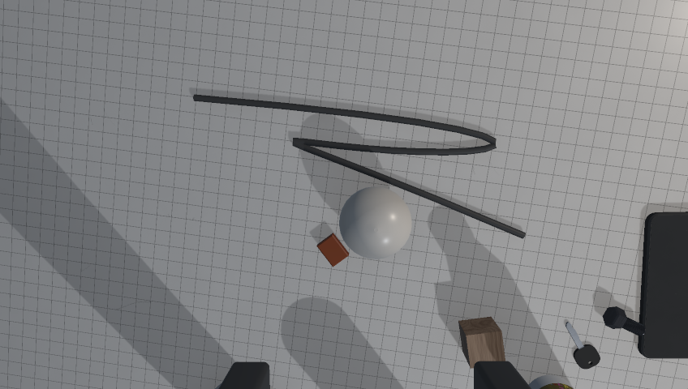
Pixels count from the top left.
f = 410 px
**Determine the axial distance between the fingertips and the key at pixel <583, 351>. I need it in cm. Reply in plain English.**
The key at pixel <583, 351>: 28.3 cm.

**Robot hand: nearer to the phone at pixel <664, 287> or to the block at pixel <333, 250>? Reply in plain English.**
Go with the block.

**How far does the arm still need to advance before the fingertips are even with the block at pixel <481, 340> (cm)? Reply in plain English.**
The block at pixel <481, 340>: 25.7 cm.

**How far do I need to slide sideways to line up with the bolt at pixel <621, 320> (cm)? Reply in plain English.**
Something like 25.2 cm right.

